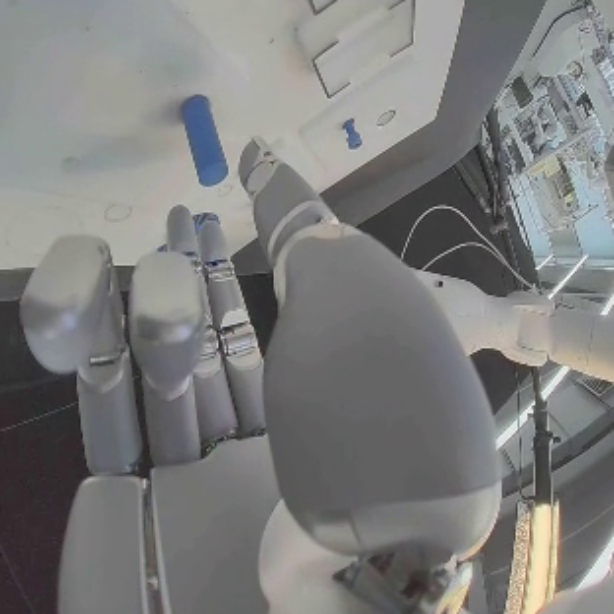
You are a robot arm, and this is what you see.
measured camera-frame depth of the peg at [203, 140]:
4.6 in.
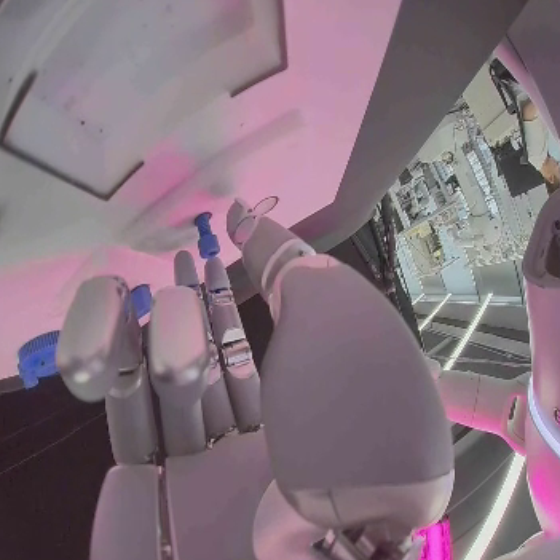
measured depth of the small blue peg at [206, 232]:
4.9 in.
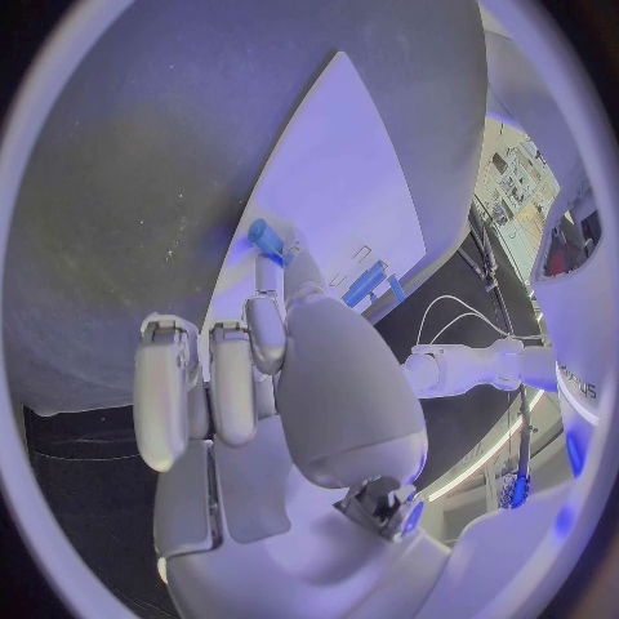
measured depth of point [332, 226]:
5.5 in.
